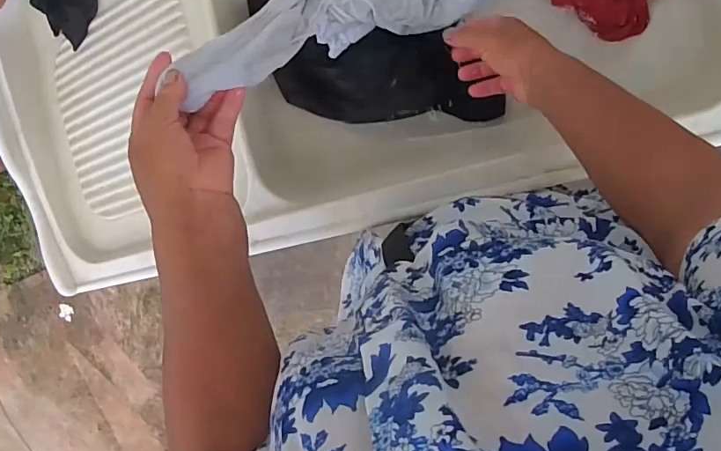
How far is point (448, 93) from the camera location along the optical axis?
0.619m

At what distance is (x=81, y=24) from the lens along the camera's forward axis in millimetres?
689

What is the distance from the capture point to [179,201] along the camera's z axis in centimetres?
35.4

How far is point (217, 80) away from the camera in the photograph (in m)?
0.401

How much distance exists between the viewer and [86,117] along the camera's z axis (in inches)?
29.44

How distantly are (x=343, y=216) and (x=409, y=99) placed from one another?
0.519ft

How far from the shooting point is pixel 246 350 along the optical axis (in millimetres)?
360

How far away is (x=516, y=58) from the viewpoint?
1.458ft

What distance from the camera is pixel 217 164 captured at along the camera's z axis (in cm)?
38.9

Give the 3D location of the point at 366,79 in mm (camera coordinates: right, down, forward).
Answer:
(6, -171, 625)

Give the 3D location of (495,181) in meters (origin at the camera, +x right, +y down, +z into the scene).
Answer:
(0.138, -0.044, 0.546)

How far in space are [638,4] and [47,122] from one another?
86.6 cm

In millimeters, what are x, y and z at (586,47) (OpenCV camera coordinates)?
(275, -217, 600)

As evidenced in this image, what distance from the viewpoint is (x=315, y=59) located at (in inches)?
24.71
